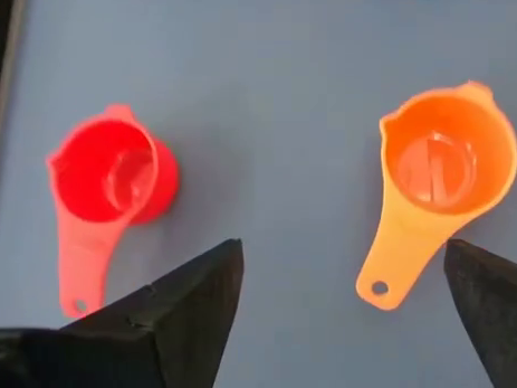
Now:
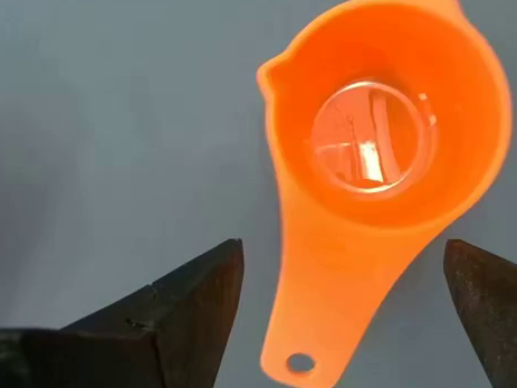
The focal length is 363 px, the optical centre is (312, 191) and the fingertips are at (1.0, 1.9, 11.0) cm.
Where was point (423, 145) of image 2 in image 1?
[468, 174]
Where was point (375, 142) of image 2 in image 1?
[439, 170]
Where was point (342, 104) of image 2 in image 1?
[421, 146]
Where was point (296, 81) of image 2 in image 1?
[398, 130]
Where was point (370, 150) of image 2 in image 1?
[435, 173]
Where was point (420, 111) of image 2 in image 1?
[467, 155]
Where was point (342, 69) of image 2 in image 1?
[423, 127]
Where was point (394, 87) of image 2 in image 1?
[452, 141]
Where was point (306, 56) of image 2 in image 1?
[405, 117]
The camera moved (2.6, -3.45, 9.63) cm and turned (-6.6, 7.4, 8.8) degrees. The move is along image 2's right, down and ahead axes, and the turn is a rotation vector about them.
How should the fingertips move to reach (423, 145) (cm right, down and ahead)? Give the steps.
Match in image 1: (468, 174)
Lens distortion: small
Without the rotation = (468, 174) rotated by (6.6, -7.4, -8.8) degrees = (410, 114)
Shift in y = 114 − 145 = -31 px
Pixels from centre = 114 − 191 = -77 px
Depth = (focal length × move down − pixels from centre × move ahead) / shift = (363 × (-3.45) − (-77) × 9.63) / (-31) = (-1252.35 − (-741.51)) / (-31) = -510.84 / (-31) = 16.5 cm
Right of the camera = (x − centre x) × depth / focal length = (423 − 312) × 16.5 / 363 = 5.0 cm
Down from the camera = (y − centre y) × depth / focal length = (145 − 191) × 16.5 / 363 = -2.1 cm
Offset = (right, down, depth) − fingertips = (5.0, -2.1, 16.5) − (1.0, 1.9, 11.0) = (4.0, -4.0, 5.5) cm
Is that point where the fingertips would close? no
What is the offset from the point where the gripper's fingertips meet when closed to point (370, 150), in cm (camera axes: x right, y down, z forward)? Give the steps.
Match in image 1: (435, 173)
Lens distortion: small
Without the rotation = (435, 173) rotated by (6.6, -7.4, -8.8) degrees = (379, 117)
Shift in y = 117 − 150 = -33 px
Pixels from centre = 117 − 191 = -74 px
Depth = (focal length × move down − pixels from centre × move ahead) / shift = (363 × (-3.45) − (-74) × 9.63) / (-33) = (-1252.35 − (-712.62)) / (-33) = -539.73 / (-33) = 16.4 cm
Right of the camera = (x − centre x) × depth / focal length = (370 − 312) × 16.4 / 363 = 2.6 cm
Down from the camera = (y − centre y) × depth / focal length = (150 − 191) × 16.4 / 363 = -1.9 cm
Offset = (right, down, depth) − fingertips = (2.6, -1.9, 16.4) − (1.0, 1.9, 11.0) = (1.6, -3.8, 5.4) cm
Is that point where the fingertips would close? no
